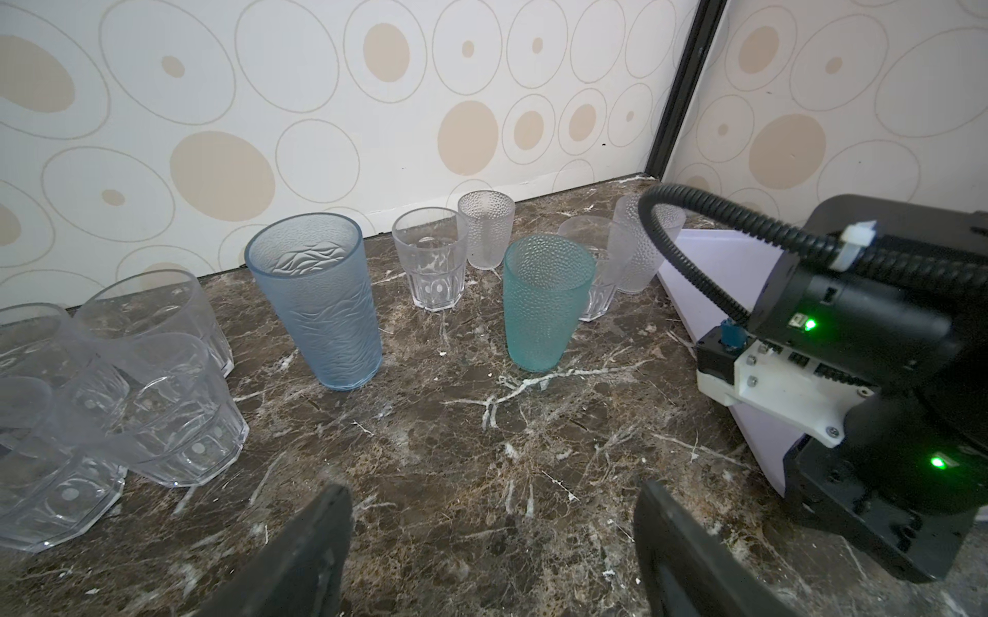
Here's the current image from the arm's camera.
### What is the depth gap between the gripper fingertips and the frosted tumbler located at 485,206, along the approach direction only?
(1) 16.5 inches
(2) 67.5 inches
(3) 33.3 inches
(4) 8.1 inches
(1)

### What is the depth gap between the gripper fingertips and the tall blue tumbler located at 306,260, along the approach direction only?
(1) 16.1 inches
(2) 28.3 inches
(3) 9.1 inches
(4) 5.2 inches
(3)

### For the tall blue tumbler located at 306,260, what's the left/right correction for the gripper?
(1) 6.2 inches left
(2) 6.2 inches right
(1)

